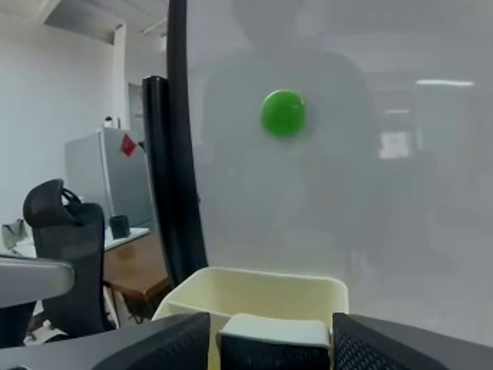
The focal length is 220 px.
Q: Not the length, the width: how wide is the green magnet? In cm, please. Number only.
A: 3
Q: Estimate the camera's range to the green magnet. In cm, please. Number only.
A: 15
